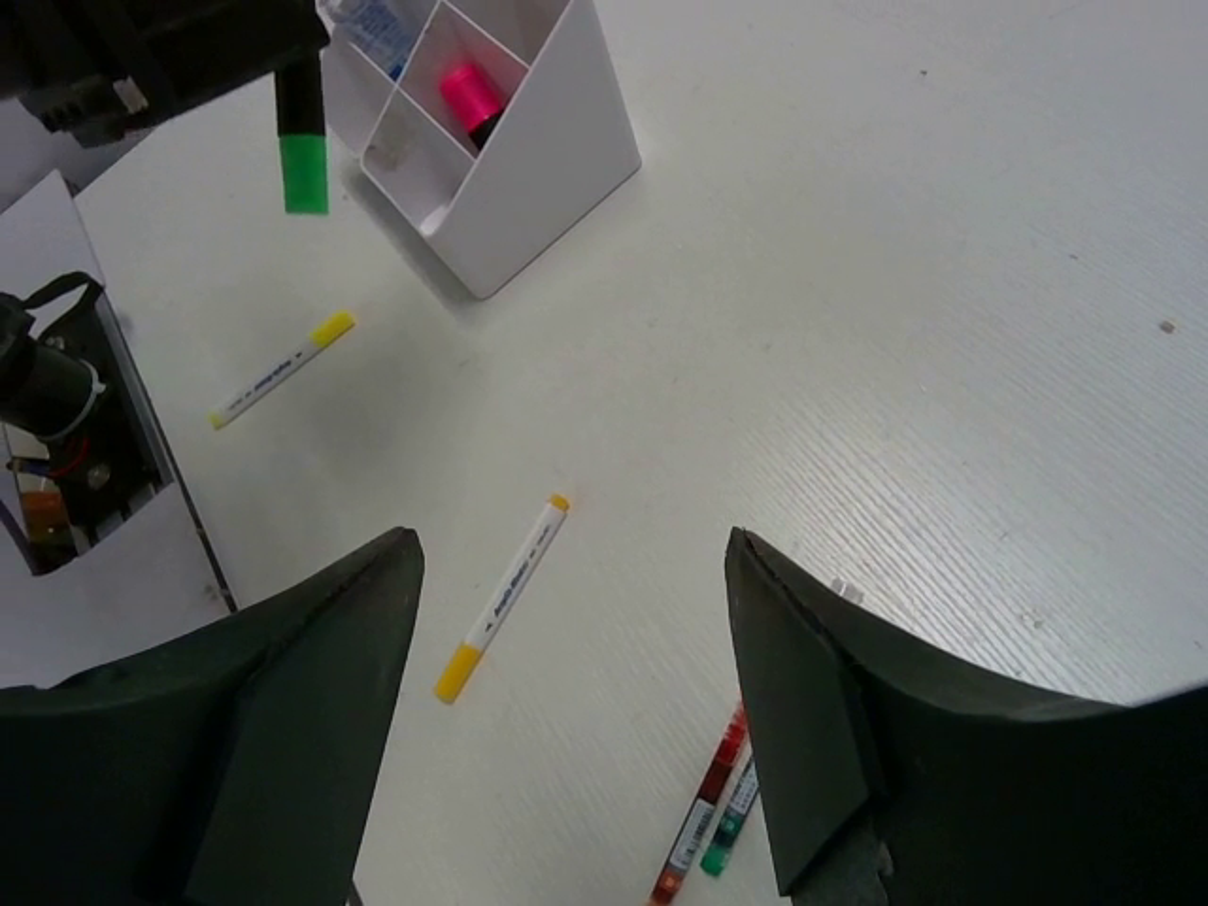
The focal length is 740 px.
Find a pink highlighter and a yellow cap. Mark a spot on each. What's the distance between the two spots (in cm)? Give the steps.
Pink highlighter: pixel (467, 89), depth ≈ 44.7 cm
Yellow cap: pixel (463, 661), depth ≈ 38.9 cm
Offset across the image ≈ 33.2 cm
Depth offset = 44.7 - 38.9 = 5.8 cm
Straight-line distance = √(offset across the image² + depth offset²) = √(33.2² + 5.8²) = 33.7 cm
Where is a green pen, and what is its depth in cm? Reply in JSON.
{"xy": [744, 793], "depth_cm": 32.4}
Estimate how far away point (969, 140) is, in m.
0.415
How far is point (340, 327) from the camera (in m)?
0.507
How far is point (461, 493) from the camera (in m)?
0.432
